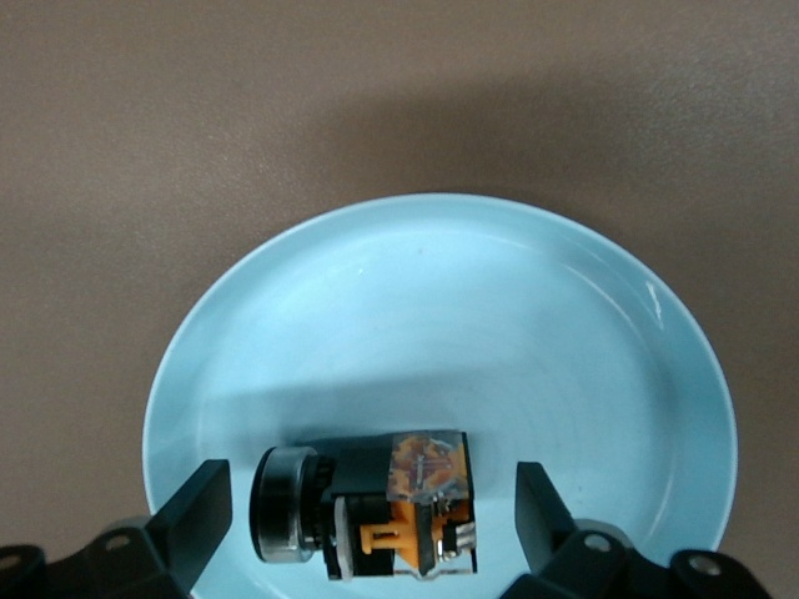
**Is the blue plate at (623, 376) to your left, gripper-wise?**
no

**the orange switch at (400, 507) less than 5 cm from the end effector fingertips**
yes

